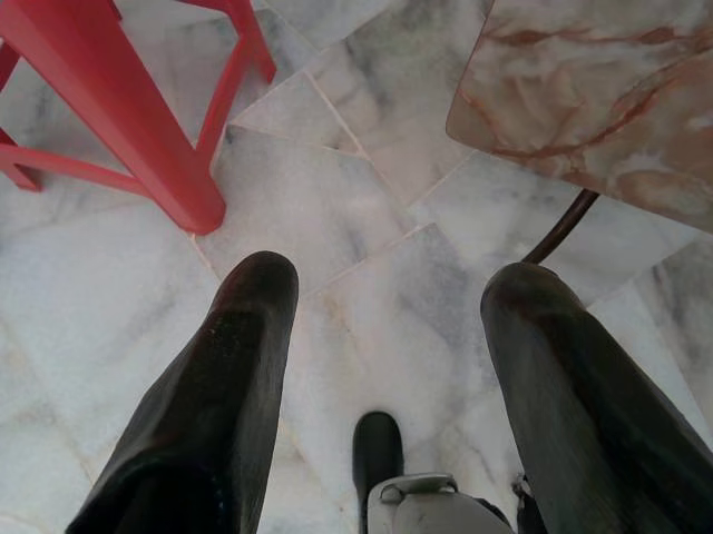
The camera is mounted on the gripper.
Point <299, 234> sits 0.709 m from the camera.
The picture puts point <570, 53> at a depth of 0.352 m.
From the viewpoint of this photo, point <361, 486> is 0.596 m away.
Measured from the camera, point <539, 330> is 0.077 m away.
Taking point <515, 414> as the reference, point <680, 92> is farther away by 0.260 m.
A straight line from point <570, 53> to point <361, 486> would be 0.549 m long.
